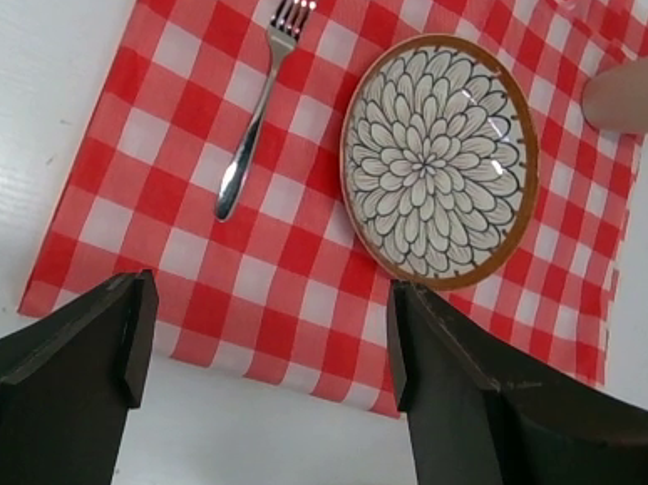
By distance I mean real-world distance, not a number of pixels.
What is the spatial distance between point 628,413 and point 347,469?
490mm

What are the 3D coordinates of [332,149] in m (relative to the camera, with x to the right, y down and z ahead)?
(0.006, -0.072, 0.509)

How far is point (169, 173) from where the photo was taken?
44.6 centimetres

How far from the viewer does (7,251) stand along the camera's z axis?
1.313 ft

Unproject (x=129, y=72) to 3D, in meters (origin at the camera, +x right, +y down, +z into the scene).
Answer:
(-0.129, -0.113, 0.426)

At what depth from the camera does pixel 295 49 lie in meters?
0.489

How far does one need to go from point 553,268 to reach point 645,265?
147mm

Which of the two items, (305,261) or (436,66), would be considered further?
(436,66)

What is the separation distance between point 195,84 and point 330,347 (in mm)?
219

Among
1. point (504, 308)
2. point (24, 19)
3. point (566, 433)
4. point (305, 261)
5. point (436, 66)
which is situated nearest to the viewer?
point (566, 433)

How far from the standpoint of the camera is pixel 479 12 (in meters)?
0.571

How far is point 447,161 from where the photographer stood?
0.565 m

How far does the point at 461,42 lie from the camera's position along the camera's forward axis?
530 mm

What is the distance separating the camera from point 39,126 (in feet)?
1.331

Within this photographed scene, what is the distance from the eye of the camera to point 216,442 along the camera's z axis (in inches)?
18.90

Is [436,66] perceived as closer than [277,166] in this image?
No

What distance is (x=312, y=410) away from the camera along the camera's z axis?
52.0 cm

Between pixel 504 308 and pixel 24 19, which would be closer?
pixel 24 19

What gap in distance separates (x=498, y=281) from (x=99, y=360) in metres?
0.526

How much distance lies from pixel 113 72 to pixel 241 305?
183 millimetres

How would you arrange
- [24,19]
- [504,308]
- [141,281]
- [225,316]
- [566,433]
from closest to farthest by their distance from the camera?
1. [566,433]
2. [141,281]
3. [24,19]
4. [225,316]
5. [504,308]

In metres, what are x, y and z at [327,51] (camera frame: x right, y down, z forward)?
(0.002, -0.148, 0.503)

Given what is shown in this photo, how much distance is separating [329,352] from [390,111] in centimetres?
19.8
